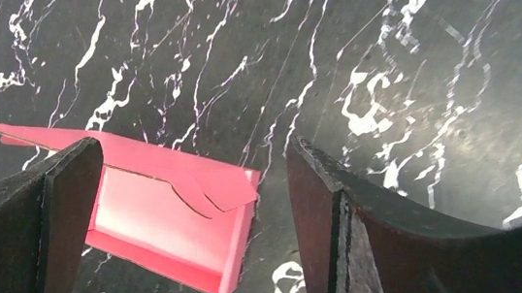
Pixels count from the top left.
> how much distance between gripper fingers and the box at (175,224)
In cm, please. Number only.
17.1
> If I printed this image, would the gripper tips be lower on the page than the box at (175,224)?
no
